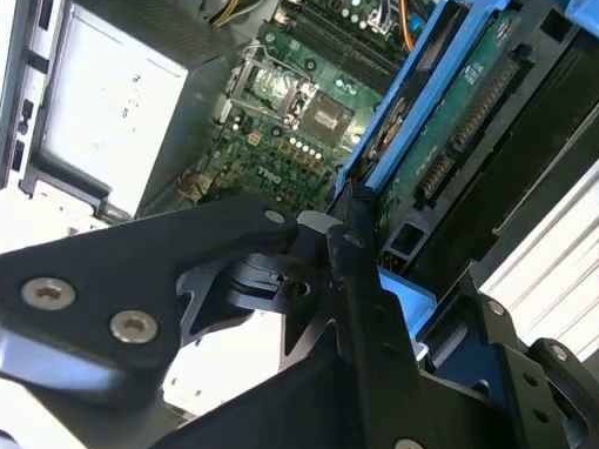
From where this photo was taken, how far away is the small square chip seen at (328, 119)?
45.7 centimeters

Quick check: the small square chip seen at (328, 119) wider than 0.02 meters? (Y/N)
Y

